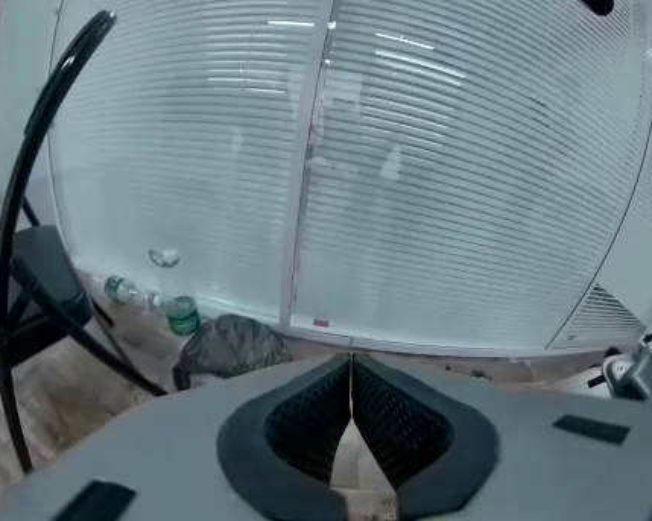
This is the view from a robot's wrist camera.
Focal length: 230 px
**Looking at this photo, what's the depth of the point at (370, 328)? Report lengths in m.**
about 0.741 metres

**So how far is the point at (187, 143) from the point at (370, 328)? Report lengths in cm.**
about 76.6 centimetres

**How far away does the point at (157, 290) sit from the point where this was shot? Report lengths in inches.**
about 30.2 inches

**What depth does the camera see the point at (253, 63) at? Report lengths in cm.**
about 40.3 centimetres

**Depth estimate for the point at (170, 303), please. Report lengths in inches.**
about 23.4 inches

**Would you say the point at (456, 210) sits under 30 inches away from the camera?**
yes

